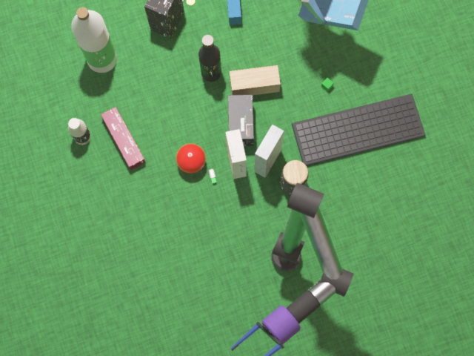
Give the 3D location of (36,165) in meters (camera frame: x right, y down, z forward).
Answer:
(-0.568, -0.035, 2.409)

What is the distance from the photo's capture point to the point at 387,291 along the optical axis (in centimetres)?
231.0

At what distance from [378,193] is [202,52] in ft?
2.061

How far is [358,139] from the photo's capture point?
7.873ft

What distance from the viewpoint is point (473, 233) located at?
2347mm

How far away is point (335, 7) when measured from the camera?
7.437 ft

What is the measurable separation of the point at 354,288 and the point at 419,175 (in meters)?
0.373

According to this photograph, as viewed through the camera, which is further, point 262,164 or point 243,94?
point 243,94

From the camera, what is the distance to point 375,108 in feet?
7.946

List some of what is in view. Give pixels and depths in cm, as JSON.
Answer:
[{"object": "box", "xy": [268, 150], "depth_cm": 221.8}]

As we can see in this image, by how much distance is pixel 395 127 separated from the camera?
2.407 m

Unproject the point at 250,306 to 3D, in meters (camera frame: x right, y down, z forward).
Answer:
(0.037, 0.349, 2.305)

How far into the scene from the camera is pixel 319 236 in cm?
194.7

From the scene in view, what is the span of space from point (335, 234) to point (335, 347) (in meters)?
0.306

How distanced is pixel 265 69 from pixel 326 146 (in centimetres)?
27.9

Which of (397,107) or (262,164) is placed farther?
(397,107)

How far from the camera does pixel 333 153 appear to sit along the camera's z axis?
2391 mm
